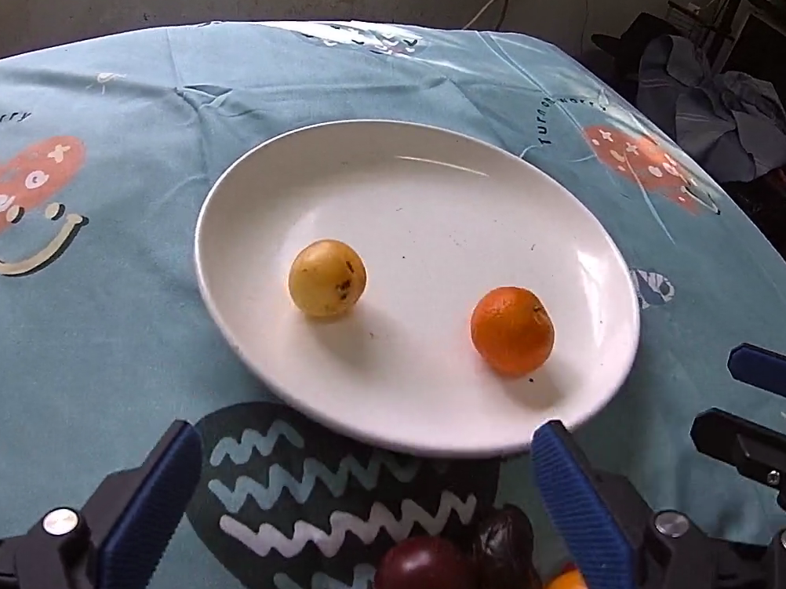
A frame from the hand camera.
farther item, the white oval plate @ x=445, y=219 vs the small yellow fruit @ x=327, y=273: the white oval plate
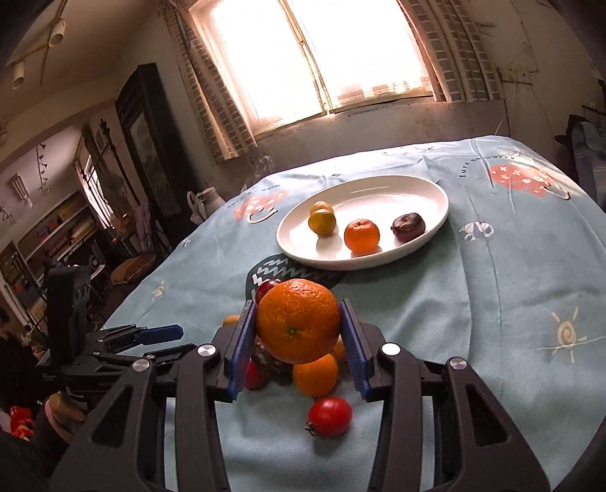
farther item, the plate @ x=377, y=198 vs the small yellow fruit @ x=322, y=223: the plate
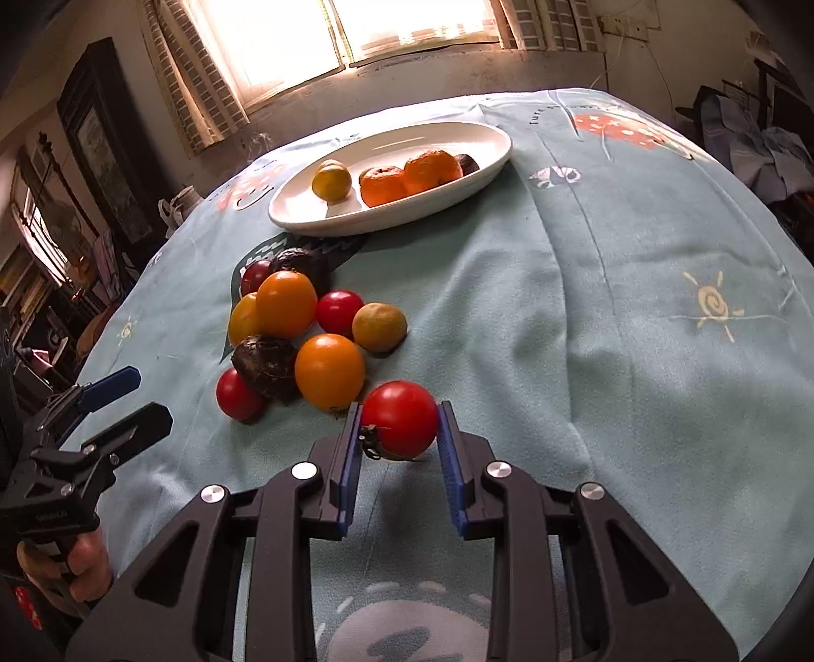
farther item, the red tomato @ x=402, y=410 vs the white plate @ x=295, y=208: the white plate
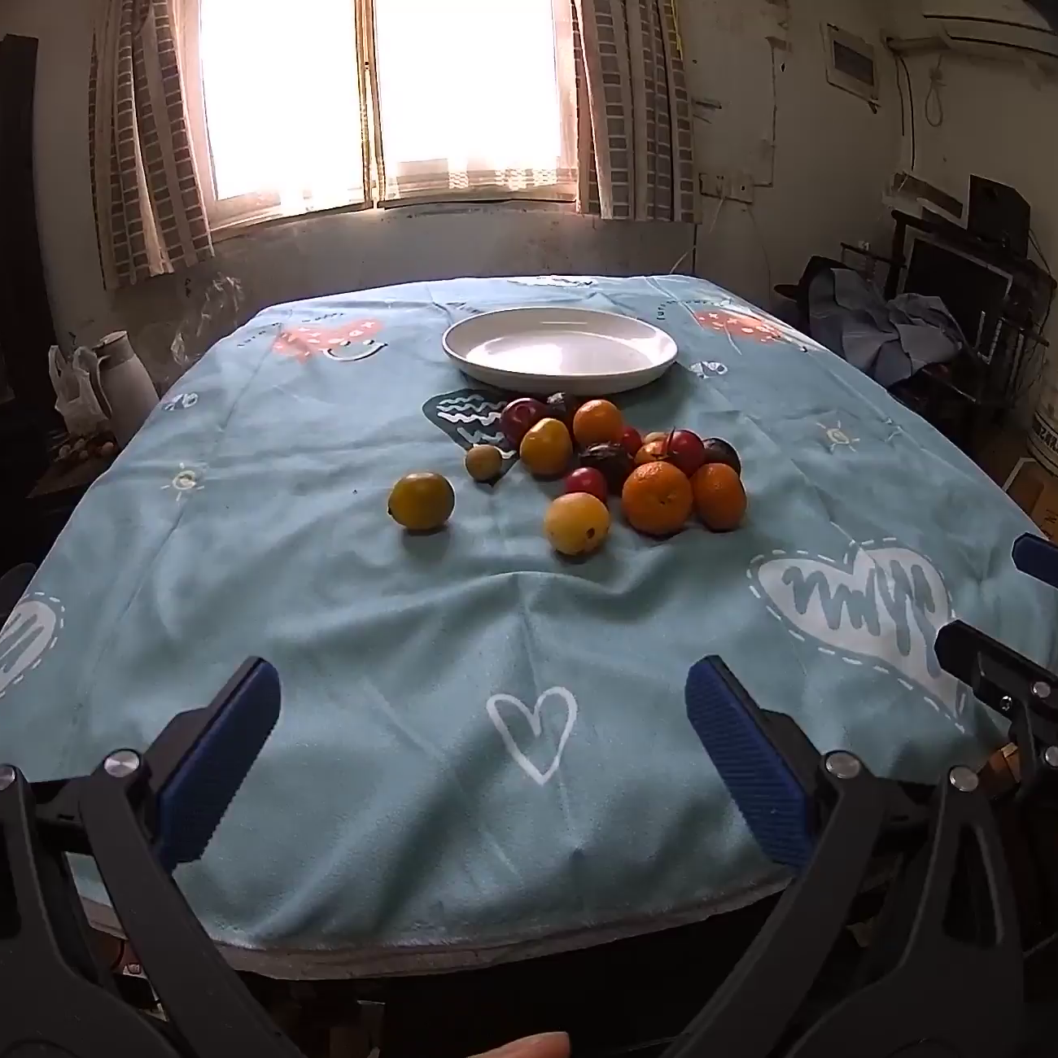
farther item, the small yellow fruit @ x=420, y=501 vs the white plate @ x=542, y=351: the white plate
